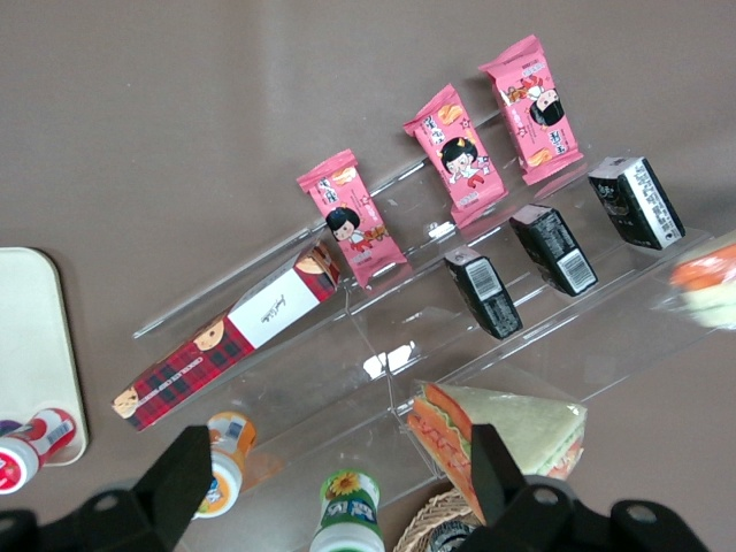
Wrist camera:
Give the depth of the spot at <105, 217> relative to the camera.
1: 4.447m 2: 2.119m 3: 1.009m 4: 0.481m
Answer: 4
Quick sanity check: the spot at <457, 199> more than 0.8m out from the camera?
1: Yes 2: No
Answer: 2
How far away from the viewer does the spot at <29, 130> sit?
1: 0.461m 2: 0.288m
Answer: 1
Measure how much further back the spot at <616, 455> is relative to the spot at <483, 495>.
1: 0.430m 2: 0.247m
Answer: 1
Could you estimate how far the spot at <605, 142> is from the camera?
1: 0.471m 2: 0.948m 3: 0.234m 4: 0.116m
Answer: 1
